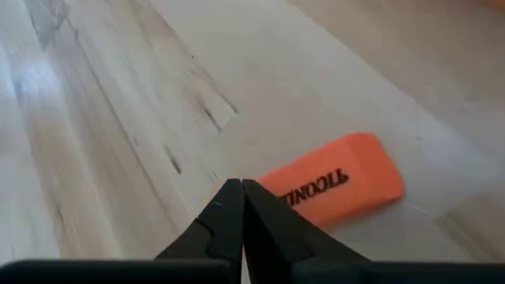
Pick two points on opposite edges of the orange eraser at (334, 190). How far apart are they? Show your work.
Physical size ≈ 2.2 cm
Opposite edges: (318, 147), (345, 217)
Size in pixels = √((345 − 318)² + (217 − 147)²) = 75 px
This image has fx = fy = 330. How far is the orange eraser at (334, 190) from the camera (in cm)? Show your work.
Depth = focal length × physical size / size in pixels = 330 × 2.2 / 75 = 9.7 cm
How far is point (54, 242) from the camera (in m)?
0.19
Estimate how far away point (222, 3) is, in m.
0.15
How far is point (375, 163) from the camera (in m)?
0.10
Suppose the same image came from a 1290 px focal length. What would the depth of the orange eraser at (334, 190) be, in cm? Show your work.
Depth = focal length × physical size / size in pixels = 1290 × 2.2 / 75 = 37.8 cm
